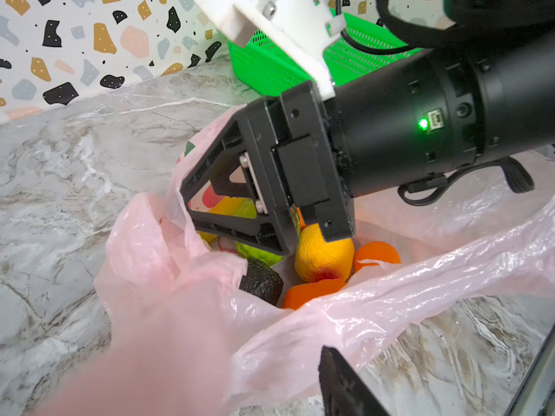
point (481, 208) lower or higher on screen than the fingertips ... Higher.
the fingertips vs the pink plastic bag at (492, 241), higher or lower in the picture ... Lower.
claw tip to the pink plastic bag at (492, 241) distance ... 17 cm.
